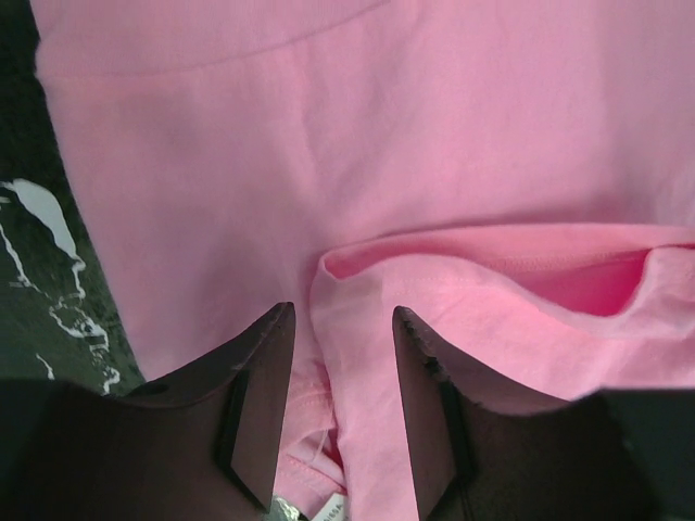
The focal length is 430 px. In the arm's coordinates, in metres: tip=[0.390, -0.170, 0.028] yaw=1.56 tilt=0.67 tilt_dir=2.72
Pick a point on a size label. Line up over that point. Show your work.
Size label: pixel (337, 499)
Spot straight below the gripper: (337, 312)
Offset right in the image ≈ 0.001 m
Offset up in the image ≈ -0.089 m
Image right, in the arm's axes = (cos(yaw), sin(yaw)) = (cos(1.56), sin(1.56)) = (0.011, 1.000)
Image up, in the arm's axes = (-sin(yaw), cos(yaw)) = (-1.000, 0.011)
Move = offset right * image right + offset up * image up = 0.001 * (0.011, 1.000) + (-0.089) * (-1.000, 0.011) = (0.089, 0.000) m
New position = tip + move = (0.390, -0.170) + (0.089, 0.000) = (0.479, -0.170) m
Distance to move = sqrt(0.089^2 + 0.000^2) = 0.089 m
Lined up before moving (within 0.02 m)? 0.089 >= 0.02, so no
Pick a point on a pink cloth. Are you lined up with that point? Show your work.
Pink cloth: pixel (331, 156)
Spot straight below the gripper: (337, 312)
Offset right in the image ≈ -0.002 m
Offset up in the image ≈ 0.055 m
Image right, in the arm's axes = (cos(yaw), sin(yaw)) = (cos(1.56), sin(1.56)) = (0.011, 1.000)
Image up, in the arm's axes = (-sin(yaw), cos(yaw)) = (-1.000, 0.011)
Move = offset right * image right + offset up * image up = -0.002 * (0.011, 1.000) + 0.055 * (-1.000, 0.011) = (-0.055, -0.001) m
New position = tip + move = (0.390, -0.170) + (-0.055, -0.001) = (0.335, -0.171) m
Distance to move = sqrt((-0.055)^2 + (-0.001)^2) = 0.055 m
Lined up (within 0.02 m)? 0.055 >= 0.02, so no
